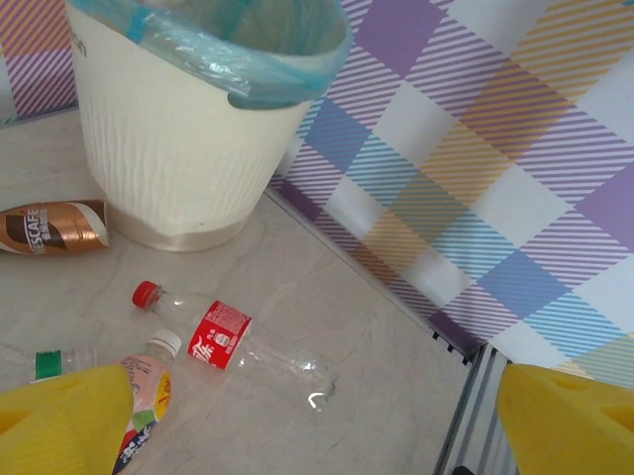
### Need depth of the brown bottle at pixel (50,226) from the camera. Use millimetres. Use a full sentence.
The range from the camera to the brown bottle at pixel (50,226) is 403 millimetres.

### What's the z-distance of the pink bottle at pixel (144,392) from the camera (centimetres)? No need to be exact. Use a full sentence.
The distance from the camera to the pink bottle at pixel (144,392) is 33 centimetres.

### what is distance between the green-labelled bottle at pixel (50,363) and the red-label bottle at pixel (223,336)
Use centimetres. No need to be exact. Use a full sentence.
Going straight from the green-labelled bottle at pixel (50,363) to the red-label bottle at pixel (223,336) covers 15 centimetres.

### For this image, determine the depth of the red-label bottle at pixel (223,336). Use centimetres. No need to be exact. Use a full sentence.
The red-label bottle at pixel (223,336) sits 40 centimetres from the camera.

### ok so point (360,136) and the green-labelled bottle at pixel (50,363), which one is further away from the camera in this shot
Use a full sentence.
Between the green-labelled bottle at pixel (50,363) and point (360,136), the one that lies farther from the camera is point (360,136).

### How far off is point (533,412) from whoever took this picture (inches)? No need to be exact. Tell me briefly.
Point (533,412) has a depth from the camera of 3 inches.

